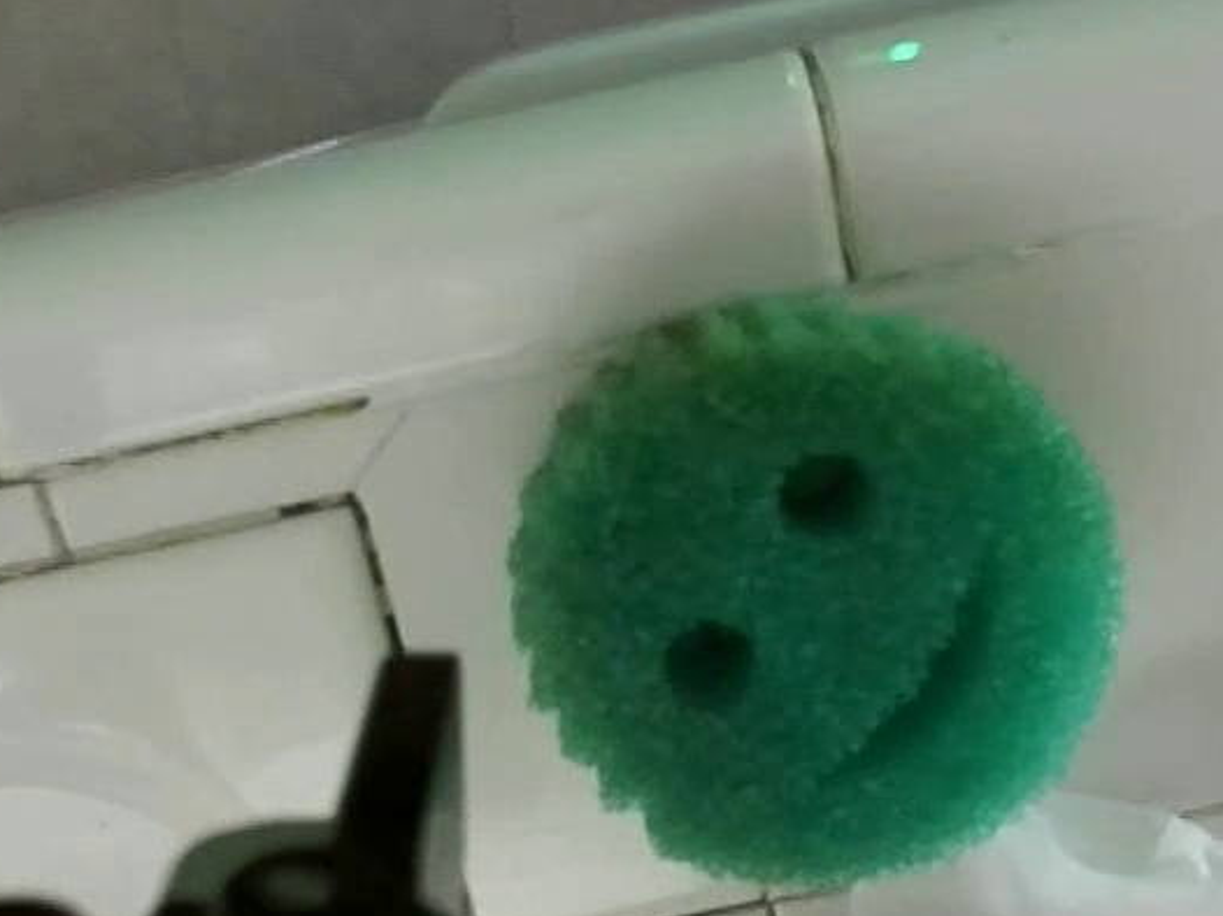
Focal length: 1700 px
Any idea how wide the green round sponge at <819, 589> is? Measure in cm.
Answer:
9.7
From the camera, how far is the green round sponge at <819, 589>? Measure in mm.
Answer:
270
